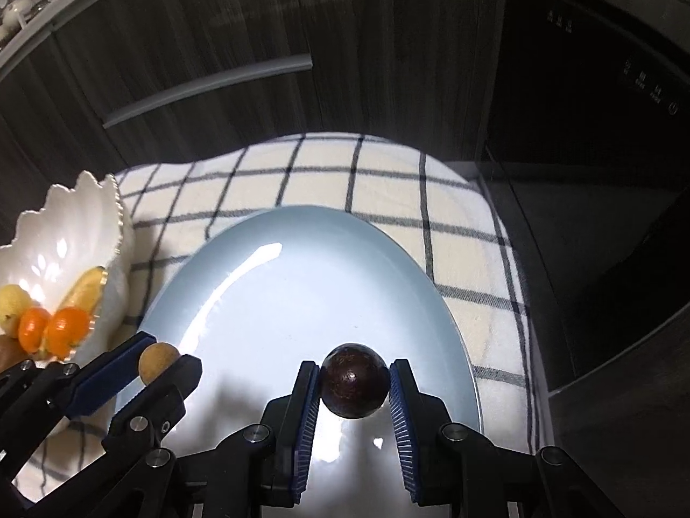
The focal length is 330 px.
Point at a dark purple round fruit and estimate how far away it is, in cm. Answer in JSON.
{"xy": [355, 381], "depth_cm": 10.9}
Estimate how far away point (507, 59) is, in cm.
50.5
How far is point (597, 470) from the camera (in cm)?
33.1
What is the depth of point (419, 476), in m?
0.068
